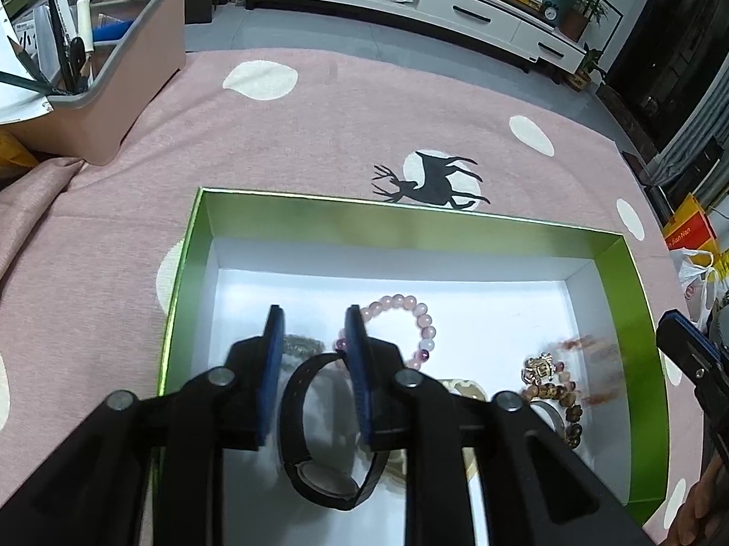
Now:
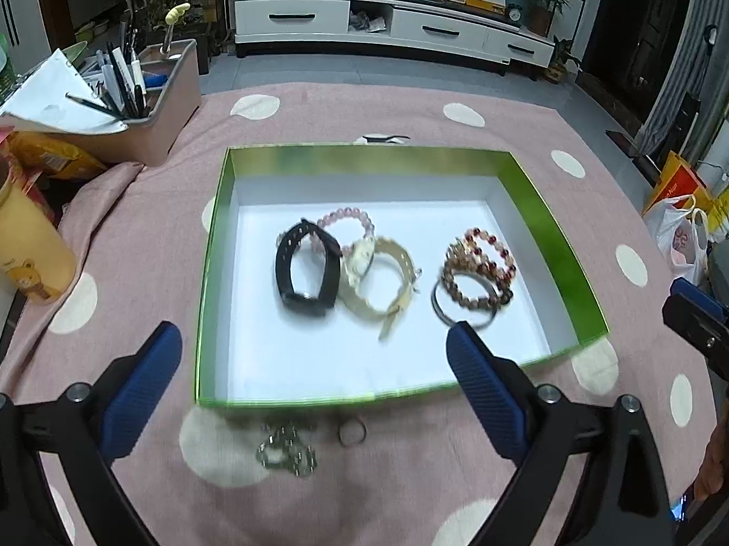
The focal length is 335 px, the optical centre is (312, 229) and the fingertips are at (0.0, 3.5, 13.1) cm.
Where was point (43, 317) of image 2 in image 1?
out of view
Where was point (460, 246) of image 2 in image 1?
[542, 366]
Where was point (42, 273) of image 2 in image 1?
out of view
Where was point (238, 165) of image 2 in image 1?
[217, 216]
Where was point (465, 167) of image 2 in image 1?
[555, 246]
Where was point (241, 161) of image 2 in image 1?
[224, 211]
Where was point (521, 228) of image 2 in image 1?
[605, 322]
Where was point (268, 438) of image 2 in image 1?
out of view
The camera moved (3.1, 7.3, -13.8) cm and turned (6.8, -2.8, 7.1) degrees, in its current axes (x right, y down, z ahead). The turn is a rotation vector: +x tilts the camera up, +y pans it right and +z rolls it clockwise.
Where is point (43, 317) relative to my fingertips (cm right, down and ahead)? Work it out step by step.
Match in image 1: out of view, so can't triangulate
Depth by eye ≈ 22.2 cm
Right of the camera ≈ -24.5 cm
Down from the camera ≈ 8.0 cm
Offset = (right, down, depth) − fingertips = (-24.5, 8.0, 22.2) − (0.0, 3.5, 13.1) = (-24.5, 4.5, 9.1) cm
If I closed now, would that point be between the fingertips? no
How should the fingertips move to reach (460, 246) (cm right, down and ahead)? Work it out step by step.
Match in image 1: (542, 366)
Lens distortion: too large to triangulate
Depth by eye ≈ 28.9 cm
Right of the camera ≈ 13.7 cm
Down from the camera ≈ 1.6 cm
Offset = (right, down, depth) − fingertips = (13.7, 1.6, 28.9) − (0.0, 3.5, 13.1) = (13.7, -1.9, 15.8) cm
If I closed now, would that point be between the fingertips? no
